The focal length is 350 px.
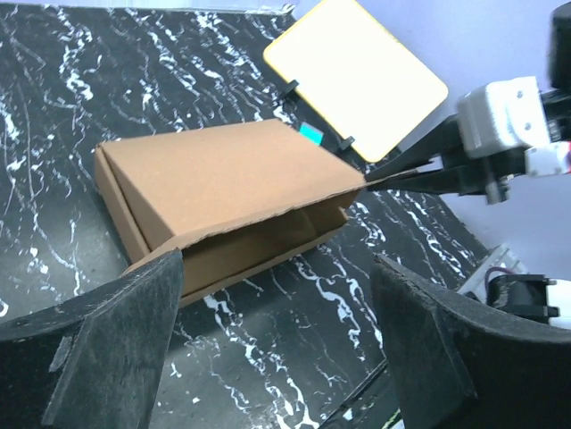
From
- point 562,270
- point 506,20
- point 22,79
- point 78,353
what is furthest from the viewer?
point 562,270

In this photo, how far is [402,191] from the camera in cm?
66.1

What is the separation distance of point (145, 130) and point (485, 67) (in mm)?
607

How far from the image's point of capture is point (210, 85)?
23.23 inches

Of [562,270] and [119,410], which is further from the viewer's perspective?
[562,270]

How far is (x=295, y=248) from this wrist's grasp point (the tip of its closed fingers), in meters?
0.313

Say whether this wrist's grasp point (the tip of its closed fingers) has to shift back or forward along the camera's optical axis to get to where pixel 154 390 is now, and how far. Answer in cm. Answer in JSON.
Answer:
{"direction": "back", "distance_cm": 3.1}

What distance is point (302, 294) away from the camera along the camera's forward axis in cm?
45.0

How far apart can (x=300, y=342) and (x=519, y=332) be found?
1.220 feet

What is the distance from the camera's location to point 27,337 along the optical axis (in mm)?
59

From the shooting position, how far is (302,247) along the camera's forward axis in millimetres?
469

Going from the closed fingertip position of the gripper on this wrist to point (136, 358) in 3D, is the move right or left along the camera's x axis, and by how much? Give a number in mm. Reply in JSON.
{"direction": "left", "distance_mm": 40}

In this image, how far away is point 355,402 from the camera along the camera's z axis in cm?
40.8

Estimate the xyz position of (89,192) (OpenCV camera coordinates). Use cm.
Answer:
(-22.0, -2.8, 40.4)

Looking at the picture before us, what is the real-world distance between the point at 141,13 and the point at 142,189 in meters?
0.474

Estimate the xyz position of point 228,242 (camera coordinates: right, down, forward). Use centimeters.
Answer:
(-6.3, 3.2, 44.3)

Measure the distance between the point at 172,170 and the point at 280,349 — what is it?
23.2cm

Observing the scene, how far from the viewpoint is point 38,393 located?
0.204 ft

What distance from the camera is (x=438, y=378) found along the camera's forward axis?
0.278ft

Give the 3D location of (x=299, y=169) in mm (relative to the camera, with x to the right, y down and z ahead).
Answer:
(24, -55, 408)

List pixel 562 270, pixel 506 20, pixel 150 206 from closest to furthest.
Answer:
pixel 150 206 → pixel 506 20 → pixel 562 270

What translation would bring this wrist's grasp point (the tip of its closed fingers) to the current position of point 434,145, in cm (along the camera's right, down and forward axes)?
(13.0, -7.8, 13.9)

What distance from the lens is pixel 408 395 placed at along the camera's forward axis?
105mm

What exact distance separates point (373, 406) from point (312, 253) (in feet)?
0.664

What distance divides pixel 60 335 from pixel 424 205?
68.2 cm

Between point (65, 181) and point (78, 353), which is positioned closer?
point (78, 353)
